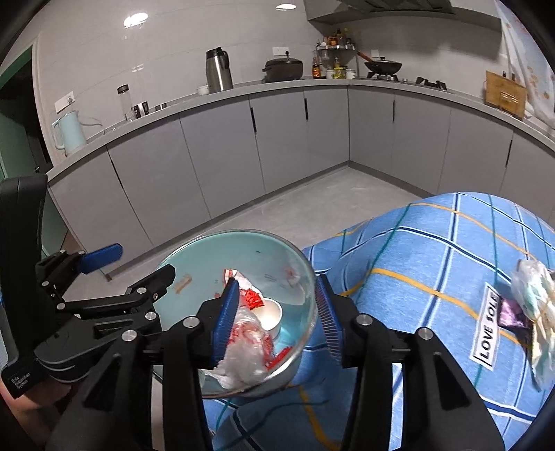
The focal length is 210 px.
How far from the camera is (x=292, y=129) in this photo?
1.270m

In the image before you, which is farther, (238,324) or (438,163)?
(438,163)

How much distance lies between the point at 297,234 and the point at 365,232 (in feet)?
2.868

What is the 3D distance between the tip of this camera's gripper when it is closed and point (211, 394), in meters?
0.116

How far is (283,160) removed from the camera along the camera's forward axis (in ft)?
4.444

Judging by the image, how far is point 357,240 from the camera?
324mm

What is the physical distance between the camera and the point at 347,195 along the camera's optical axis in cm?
142.4

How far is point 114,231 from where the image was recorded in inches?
36.64

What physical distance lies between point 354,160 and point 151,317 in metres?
1.839

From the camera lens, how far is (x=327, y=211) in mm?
1320

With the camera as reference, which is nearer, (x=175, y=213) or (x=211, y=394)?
(x=211, y=394)

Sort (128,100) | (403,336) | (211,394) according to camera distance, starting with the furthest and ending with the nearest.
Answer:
1. (128,100)
2. (211,394)
3. (403,336)

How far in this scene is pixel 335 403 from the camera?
0.385 feet

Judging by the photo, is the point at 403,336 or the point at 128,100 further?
the point at 128,100

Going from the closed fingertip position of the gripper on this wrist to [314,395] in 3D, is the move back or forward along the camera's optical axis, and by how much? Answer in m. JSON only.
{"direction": "forward", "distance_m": 0.029}

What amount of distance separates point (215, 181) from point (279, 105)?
594 mm

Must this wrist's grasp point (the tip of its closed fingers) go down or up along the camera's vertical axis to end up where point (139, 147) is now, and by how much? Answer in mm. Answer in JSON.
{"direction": "up", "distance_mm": 421}

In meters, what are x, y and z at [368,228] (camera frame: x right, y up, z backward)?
(0.151, -0.001, -0.321)

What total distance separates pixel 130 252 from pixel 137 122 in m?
0.722

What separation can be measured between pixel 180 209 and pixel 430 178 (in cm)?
158.4

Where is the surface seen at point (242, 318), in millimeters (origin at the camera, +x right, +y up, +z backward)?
(-39, -109, -238)

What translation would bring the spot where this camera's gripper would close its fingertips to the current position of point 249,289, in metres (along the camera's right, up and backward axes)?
(-0.041, -0.060, -0.197)

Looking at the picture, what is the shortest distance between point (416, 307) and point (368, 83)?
5.137 feet

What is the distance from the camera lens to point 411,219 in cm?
24.5

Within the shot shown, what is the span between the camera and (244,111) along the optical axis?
1.042 meters

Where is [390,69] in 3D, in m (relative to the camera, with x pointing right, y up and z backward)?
(0.878, 1.199, -1.113)

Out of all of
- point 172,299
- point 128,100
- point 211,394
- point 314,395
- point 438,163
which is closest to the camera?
point 211,394
